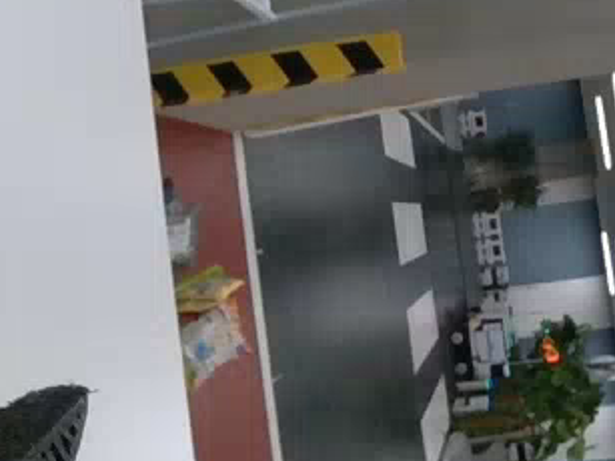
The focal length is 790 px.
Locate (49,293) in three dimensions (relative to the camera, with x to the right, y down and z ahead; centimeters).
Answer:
(-13.4, 3.2, 43.4)

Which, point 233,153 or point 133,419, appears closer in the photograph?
point 133,419

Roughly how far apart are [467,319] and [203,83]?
903.5 cm

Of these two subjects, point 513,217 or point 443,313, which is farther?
point 513,217

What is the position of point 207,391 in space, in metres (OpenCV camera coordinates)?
(-0.311, 0.511, 2.606)

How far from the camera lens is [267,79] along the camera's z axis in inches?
87.25

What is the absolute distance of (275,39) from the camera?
2.183 metres

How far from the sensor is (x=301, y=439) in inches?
137.80

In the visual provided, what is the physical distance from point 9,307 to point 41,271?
3.2 cm

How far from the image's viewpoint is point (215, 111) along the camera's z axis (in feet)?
8.399

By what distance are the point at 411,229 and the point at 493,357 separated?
106.87 inches

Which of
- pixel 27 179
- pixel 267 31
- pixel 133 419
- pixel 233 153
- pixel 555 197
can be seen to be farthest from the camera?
pixel 555 197

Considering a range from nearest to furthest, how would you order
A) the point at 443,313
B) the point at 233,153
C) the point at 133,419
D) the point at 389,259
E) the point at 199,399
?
the point at 133,419, the point at 199,399, the point at 233,153, the point at 389,259, the point at 443,313

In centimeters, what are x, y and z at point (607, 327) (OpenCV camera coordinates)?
(411.3, 134.0, 1046.8)

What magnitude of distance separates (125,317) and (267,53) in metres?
1.761

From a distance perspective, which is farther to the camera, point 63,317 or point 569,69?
point 569,69

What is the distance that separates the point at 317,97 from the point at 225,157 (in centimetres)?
63.0

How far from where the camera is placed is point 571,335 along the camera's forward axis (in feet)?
33.145

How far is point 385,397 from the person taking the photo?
17.613 ft

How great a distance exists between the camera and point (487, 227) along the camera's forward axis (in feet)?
35.622

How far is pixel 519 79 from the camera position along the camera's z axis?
8.542 ft

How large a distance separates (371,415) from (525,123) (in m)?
6.889

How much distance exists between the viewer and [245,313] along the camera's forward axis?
303.5cm
